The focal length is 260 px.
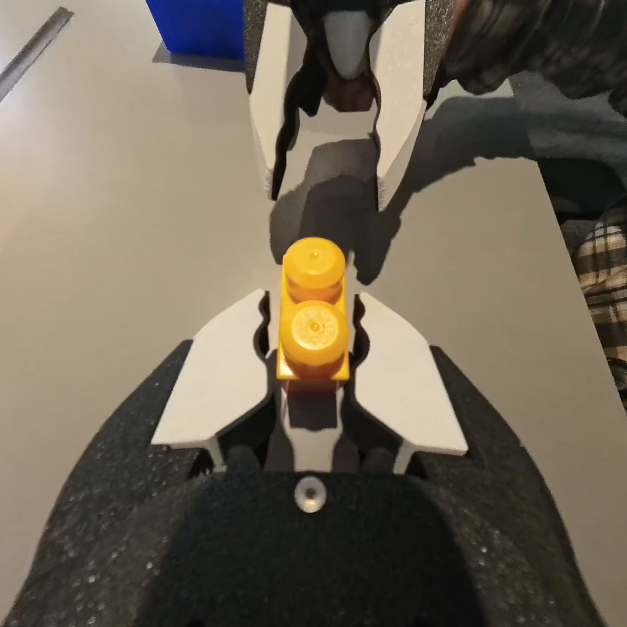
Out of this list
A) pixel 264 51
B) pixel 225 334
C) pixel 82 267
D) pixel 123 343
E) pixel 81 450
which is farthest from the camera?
pixel 82 267

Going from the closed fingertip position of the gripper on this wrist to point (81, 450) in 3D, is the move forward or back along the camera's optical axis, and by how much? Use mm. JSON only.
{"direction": "forward", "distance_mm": 21}

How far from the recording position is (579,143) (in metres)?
1.44

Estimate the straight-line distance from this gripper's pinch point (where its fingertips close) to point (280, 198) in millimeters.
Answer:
148

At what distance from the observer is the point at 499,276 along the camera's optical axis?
8.98 inches

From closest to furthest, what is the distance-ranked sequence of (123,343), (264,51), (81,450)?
(264,51) → (81,450) → (123,343)

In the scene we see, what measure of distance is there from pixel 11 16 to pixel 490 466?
2.182 ft

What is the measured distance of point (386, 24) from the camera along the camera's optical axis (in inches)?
5.13

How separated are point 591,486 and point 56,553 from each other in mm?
265

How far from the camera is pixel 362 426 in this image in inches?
2.81

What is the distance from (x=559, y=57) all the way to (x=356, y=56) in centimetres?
18.4

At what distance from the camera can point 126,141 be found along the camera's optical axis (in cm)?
26.8

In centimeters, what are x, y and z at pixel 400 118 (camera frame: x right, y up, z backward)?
(4.6, 10.4, -14.0)

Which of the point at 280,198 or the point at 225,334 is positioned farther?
the point at 280,198

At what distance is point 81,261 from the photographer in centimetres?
21.4

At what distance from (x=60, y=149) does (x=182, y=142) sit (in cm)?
11.6

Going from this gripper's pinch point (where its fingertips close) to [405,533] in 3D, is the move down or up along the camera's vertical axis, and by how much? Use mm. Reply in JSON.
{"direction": "down", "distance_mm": 47}

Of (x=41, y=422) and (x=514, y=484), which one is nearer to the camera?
(x=514, y=484)

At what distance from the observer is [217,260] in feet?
0.72

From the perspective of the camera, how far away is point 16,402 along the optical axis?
17.3cm

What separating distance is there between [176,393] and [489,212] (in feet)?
0.99

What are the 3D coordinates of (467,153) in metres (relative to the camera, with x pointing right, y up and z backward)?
(0.166, 0.173, -0.285)

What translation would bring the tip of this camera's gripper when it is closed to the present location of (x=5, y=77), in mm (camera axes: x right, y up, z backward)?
(-345, 255, -152)

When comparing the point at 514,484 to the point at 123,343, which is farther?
the point at 123,343

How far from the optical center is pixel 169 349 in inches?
7.53

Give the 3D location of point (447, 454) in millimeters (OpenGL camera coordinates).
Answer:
(31, -33, -61)

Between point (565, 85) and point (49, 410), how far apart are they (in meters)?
0.48
